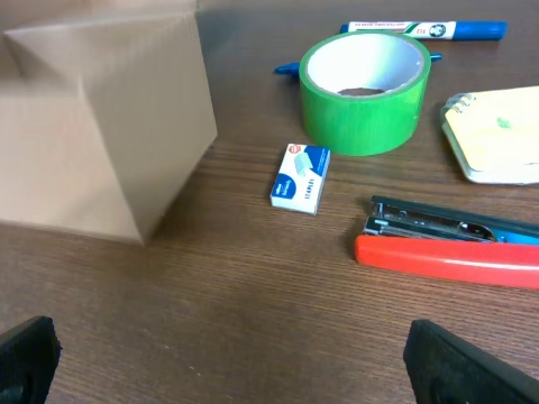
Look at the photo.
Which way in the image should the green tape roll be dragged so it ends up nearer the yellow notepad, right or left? right
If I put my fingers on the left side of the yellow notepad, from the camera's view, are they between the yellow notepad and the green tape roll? yes
